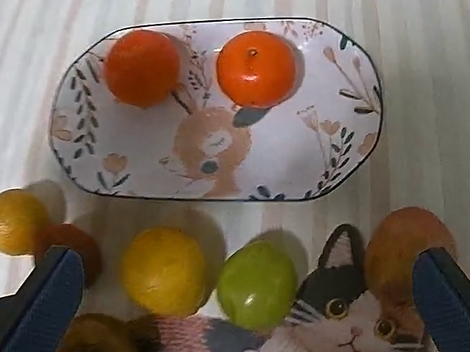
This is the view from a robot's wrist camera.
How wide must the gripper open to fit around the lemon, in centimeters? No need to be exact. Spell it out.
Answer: seven centimetres
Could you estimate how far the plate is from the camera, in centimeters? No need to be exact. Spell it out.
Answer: thirty-four centimetres
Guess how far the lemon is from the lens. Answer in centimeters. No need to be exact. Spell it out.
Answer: twenty-eight centimetres
